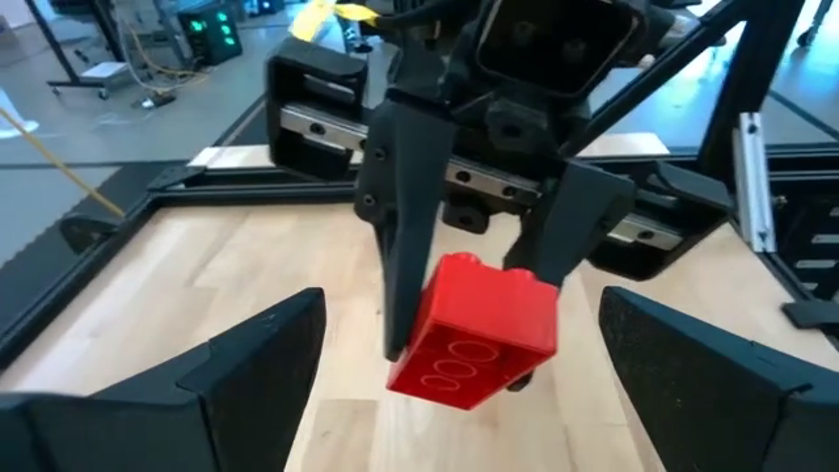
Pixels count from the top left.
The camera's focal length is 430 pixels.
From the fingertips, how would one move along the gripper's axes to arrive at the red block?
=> Shift 0.3 cm to the right, 0.0 cm down and 0.9 cm back.
